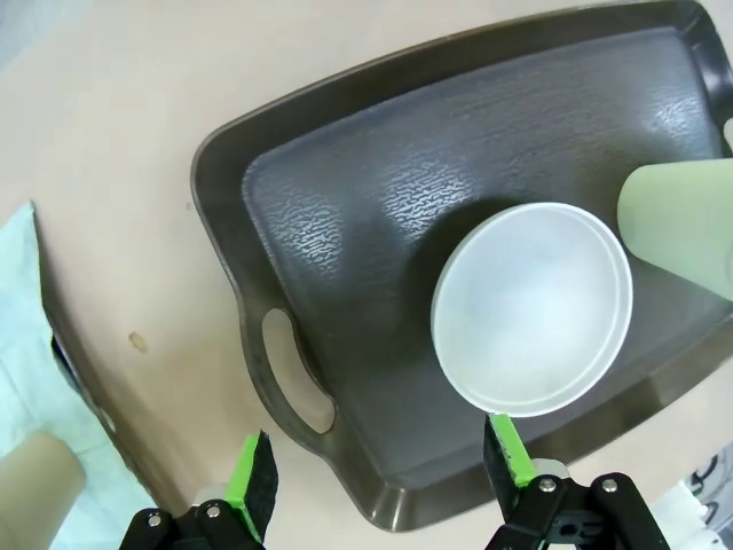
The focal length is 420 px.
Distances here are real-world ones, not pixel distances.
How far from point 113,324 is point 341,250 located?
15.2cm

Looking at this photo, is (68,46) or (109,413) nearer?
(68,46)

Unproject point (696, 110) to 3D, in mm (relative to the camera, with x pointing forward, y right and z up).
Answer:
(237, 273, 141)

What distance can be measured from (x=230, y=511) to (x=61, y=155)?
0.754 ft

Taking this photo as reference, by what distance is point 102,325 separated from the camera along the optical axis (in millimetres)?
230

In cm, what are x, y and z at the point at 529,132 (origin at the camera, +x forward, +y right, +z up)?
(22.9, 10.3, 9.2)

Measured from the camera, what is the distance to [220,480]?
271 millimetres

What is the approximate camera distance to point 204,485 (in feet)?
0.888

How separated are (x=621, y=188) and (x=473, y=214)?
11.7 cm

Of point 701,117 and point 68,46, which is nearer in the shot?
point 68,46

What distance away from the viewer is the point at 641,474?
34.5cm

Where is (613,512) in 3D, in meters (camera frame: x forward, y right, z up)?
(0.076, 0.060, -0.055)

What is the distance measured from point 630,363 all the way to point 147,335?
1.177 ft

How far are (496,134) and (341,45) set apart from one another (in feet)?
0.339

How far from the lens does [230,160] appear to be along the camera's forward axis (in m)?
0.210

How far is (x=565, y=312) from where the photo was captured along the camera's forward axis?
21.8 cm

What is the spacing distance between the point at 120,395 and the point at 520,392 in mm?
255

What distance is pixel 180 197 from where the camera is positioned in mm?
217

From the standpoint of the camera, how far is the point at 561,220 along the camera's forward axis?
0.668 ft

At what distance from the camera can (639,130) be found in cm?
23.7
